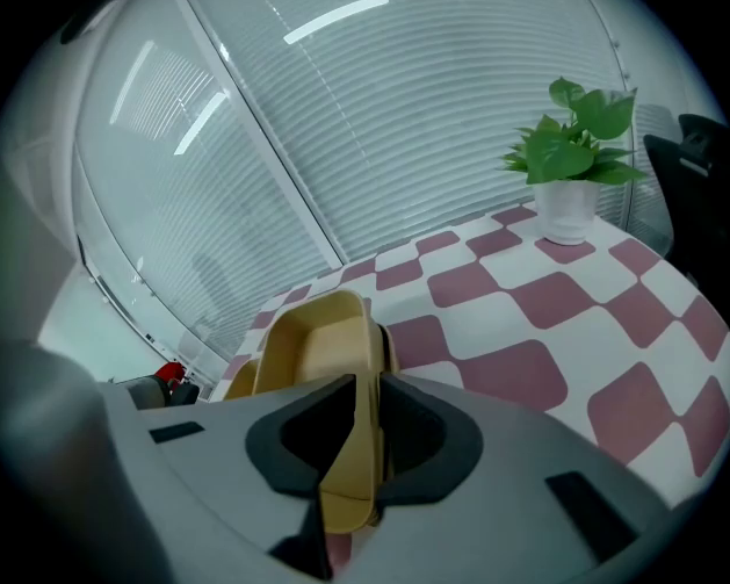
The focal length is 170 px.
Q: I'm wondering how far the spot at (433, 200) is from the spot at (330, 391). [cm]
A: 40.2
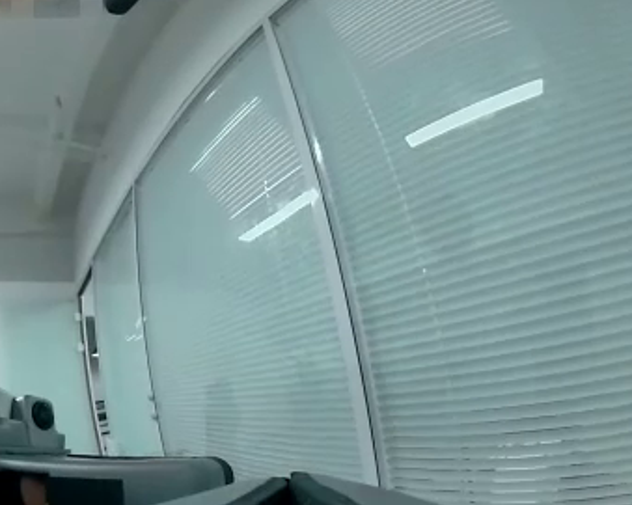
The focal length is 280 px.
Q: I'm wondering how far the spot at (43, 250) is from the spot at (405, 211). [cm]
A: 377.2
